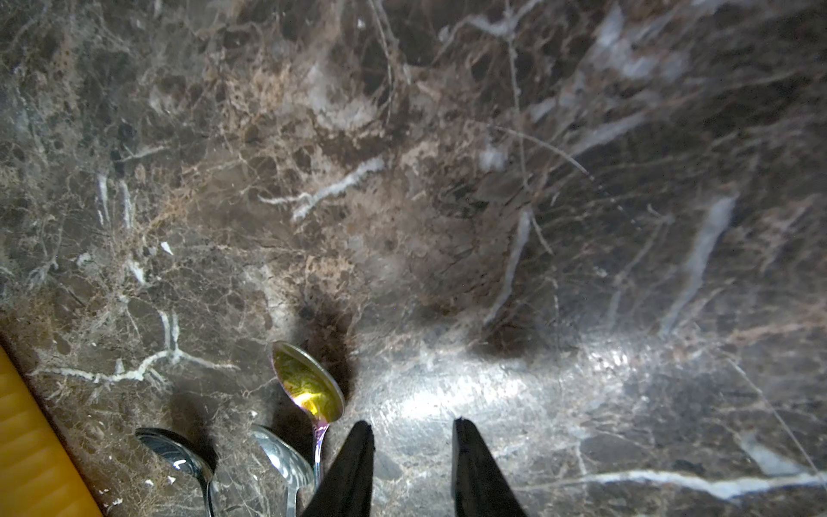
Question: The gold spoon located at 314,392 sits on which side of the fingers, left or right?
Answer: left

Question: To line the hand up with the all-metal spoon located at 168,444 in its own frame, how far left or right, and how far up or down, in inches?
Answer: 6 inches to the left / 3 inches down

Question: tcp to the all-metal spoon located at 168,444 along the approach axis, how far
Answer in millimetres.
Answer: 44 millimetres

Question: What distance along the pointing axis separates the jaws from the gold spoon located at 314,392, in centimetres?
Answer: 3 centimetres

